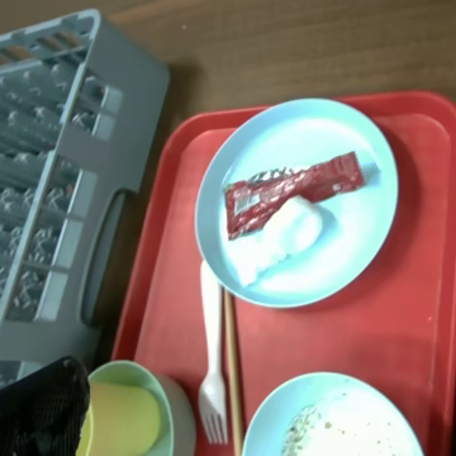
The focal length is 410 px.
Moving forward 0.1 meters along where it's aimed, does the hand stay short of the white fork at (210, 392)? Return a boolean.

true

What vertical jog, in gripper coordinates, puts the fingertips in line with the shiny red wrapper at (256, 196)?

down 56 millimeters

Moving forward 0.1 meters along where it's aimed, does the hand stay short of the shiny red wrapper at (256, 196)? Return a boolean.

true

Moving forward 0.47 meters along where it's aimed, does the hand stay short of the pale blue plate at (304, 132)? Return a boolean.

false

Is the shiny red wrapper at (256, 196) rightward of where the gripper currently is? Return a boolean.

false

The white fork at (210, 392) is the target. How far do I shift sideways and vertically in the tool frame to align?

left 62 millimeters, then down 193 millimeters

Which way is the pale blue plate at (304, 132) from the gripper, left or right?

right

